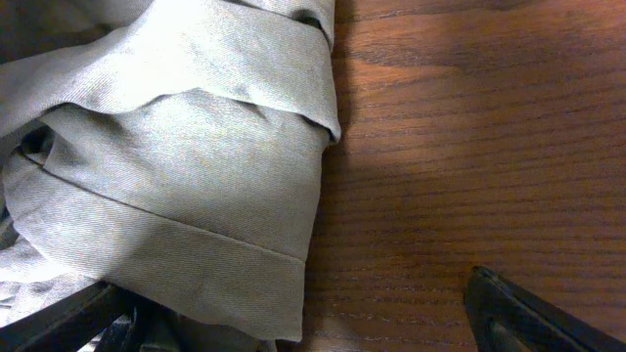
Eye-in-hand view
How far back from the lens is the cloth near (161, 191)? In millimetres, please.
Answer:
86
For the cloth, what's the left/right correction for the gripper? In millimetres, please. Positive means right.
Answer:
-40
How much up-down offset separates the cloth from the TCP's approach line in the tool frame? In millimetres, please. Positive means down.
Answer:
-31
